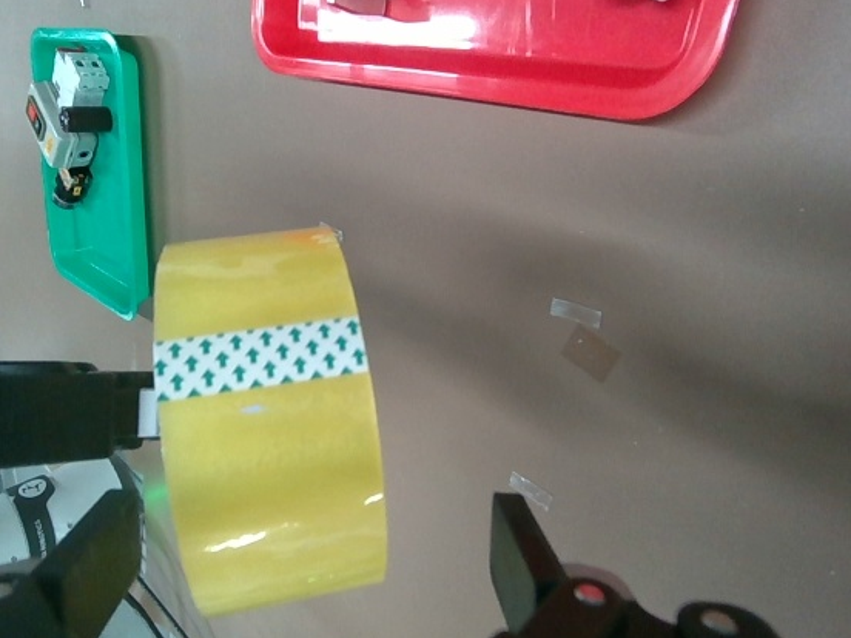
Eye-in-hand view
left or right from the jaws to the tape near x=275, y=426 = left
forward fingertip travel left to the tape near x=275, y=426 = 23 millimetres
